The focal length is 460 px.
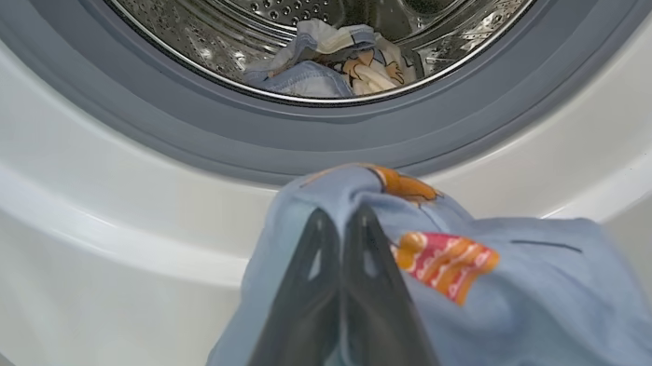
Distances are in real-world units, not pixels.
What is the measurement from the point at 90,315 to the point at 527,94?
30.3cm

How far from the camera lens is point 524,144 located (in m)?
0.239

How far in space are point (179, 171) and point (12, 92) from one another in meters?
0.087

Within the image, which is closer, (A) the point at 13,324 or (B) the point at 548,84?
(B) the point at 548,84

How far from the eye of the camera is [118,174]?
0.841ft

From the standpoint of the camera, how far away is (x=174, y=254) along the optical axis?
0.290 metres

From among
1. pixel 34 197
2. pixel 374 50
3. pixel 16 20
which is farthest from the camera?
pixel 374 50

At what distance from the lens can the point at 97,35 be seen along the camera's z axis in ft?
0.770

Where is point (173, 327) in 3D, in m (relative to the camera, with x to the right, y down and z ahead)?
(-0.104, 0.099, 0.330)

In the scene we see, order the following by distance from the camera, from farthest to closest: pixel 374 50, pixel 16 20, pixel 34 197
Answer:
pixel 374 50 > pixel 34 197 > pixel 16 20

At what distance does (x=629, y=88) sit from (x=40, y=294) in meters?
0.361

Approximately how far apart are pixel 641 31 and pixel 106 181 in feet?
0.926

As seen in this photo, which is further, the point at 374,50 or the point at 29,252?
the point at 374,50

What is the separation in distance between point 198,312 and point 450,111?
0.688 feet

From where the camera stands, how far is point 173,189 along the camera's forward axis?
26.4cm

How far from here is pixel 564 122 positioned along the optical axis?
0.228m

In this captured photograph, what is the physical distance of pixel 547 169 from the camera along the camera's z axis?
24.9 cm

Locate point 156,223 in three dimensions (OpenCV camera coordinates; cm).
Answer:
(-10.1, 2.4, 28.2)

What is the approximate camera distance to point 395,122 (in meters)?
0.258

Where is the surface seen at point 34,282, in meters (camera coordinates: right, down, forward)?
(-0.179, 0.061, 0.294)

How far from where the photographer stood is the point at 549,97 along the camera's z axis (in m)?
0.215

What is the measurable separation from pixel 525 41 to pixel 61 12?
0.235 meters
